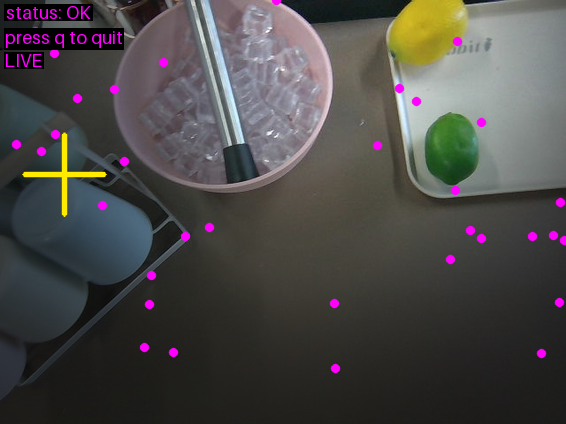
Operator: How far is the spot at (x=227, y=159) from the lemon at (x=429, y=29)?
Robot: 242 millimeters
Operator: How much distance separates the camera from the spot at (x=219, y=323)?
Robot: 414 millimeters
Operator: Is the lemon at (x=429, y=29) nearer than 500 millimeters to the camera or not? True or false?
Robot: True
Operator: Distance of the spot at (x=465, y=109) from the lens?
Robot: 442 millimeters
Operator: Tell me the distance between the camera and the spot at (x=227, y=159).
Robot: 362 millimeters
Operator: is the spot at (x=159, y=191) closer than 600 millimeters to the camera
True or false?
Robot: True
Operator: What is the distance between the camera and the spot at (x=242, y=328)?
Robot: 411 millimeters
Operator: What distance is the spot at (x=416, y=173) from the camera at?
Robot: 428 millimeters
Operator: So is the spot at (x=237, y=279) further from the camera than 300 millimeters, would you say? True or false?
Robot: True
